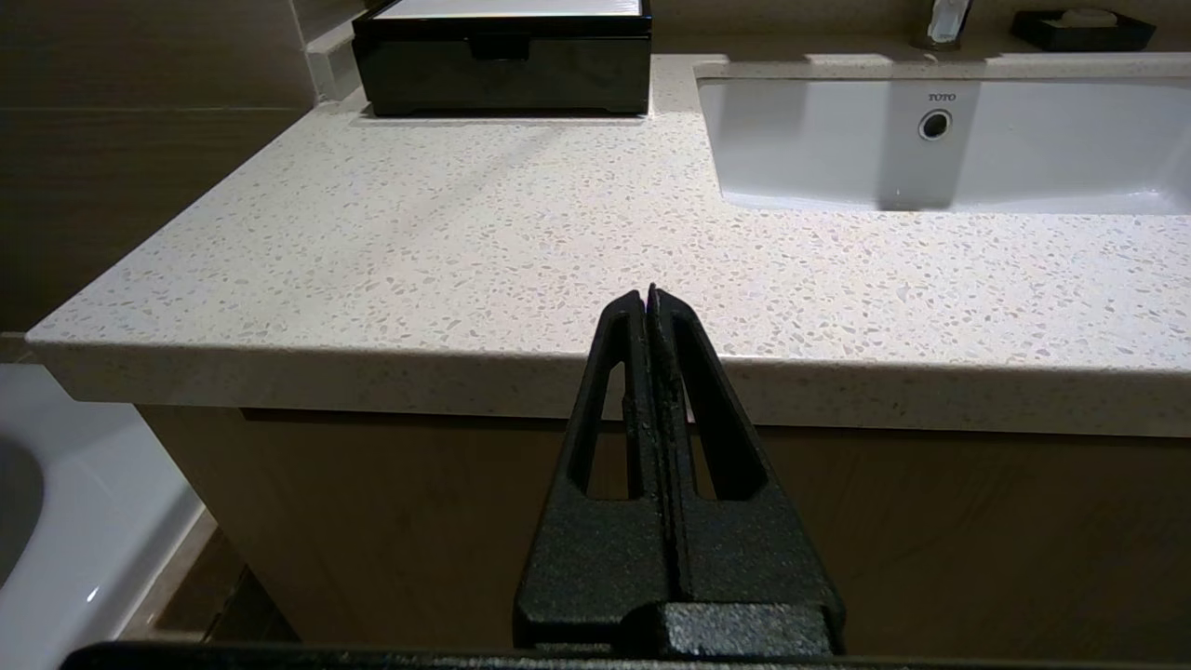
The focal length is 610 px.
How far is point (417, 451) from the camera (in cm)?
31.3
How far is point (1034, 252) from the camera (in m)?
0.304
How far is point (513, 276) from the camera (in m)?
0.295
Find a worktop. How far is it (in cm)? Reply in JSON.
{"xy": [466, 243], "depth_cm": 31.9}
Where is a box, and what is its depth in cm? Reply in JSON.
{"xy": [508, 74], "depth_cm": 44.2}
